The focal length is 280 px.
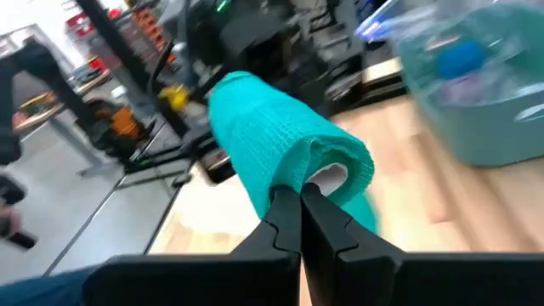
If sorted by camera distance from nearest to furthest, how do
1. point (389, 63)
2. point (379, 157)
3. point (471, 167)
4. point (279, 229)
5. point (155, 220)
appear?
point (279, 229)
point (471, 167)
point (379, 157)
point (389, 63)
point (155, 220)

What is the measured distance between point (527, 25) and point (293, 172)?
0.536m

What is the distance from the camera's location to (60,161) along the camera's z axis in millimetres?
3661

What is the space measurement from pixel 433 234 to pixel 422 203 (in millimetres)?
50

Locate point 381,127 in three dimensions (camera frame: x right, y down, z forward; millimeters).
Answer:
(221, -49, 546)

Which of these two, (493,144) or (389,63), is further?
(389,63)

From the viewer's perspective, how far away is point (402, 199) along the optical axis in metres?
0.405

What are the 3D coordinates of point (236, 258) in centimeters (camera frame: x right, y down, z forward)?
(-0.4, 1.3, 3.4)

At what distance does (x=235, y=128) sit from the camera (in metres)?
0.127

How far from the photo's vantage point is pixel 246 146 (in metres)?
0.118

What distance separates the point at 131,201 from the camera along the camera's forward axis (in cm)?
220.2

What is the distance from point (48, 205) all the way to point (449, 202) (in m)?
3.585

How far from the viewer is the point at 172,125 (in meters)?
0.708

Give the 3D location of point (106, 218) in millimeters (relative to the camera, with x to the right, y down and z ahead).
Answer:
(-1295, 518, 2166)

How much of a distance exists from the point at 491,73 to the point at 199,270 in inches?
22.37

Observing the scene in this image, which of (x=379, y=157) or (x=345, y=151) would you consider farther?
(x=379, y=157)

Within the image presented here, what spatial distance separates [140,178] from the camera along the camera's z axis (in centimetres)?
244.0

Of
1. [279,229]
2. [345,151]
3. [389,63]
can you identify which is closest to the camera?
[279,229]

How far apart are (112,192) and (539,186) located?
2.781 metres

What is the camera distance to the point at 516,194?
0.340 m

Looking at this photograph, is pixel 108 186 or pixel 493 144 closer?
pixel 493 144

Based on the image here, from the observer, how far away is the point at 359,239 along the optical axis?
63mm

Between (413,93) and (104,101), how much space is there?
3.074 meters
